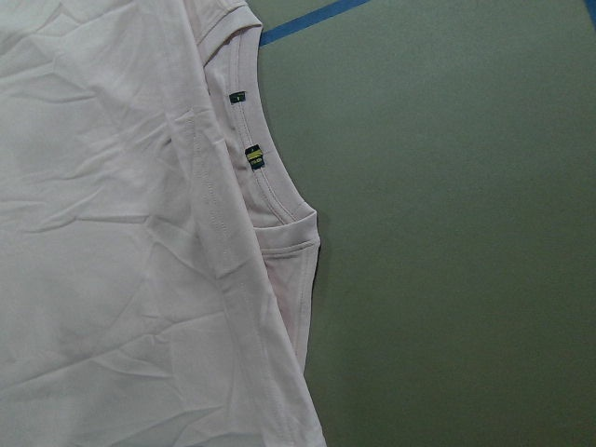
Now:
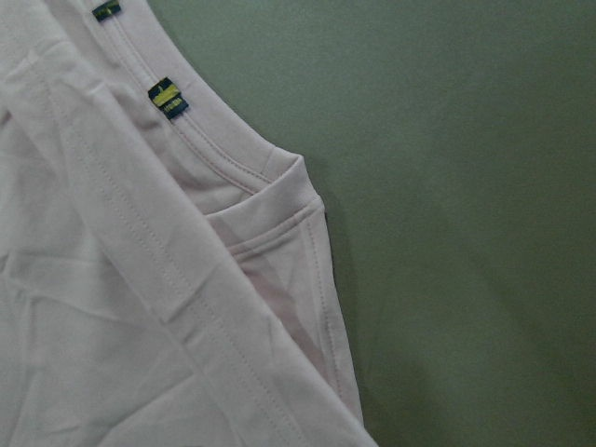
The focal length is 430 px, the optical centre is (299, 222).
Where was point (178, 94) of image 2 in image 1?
[261, 156]
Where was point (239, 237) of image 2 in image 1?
[269, 245]
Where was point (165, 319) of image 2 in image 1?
[217, 276]
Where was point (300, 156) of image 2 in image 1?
[315, 211]
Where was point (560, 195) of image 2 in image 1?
[457, 281]
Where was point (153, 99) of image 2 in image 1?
[247, 154]
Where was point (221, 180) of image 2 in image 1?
[269, 210]
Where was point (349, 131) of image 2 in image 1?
[347, 205]
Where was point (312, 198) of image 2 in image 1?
[314, 237]
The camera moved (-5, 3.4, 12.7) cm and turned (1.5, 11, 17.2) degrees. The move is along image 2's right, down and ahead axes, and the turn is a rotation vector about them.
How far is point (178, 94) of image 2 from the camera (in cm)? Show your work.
In image 1: (261, 156)
Lens distortion: small
Without the rotation = (261, 156) rotated by (-1.5, -11, -17.2) degrees = (160, 192)
Parallax in y = 192 - 94 = 98 px
Pixels from centre = 192 - 222 = -30 px
Depth = (focal length × move down - pixels from centre × move ahead) / parallax = (430 × 3.4 - (-30) × 12.7) / 98 = (1462 - (-381)) / 98 = 1843 / 98 = 18.8 cm
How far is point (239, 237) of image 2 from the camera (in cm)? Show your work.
In image 1: (269, 245)
Lens distortion: small
Without the rotation = (269, 245) rotated by (-1.5, -11, -17.2) degrees = (195, 278)
Parallax in x = 195 - 239 = -44 px
Pixels from centre = 195 - 299 = -104 px
Depth = (focal length × move right - pixels from centre × move ahead) / parallax = (430 × (-5) - (-104) × 12.7) / (-44) = (-2150 - (-1320.8)) / (-44) = -829.2 / (-44) = 18.8 cm
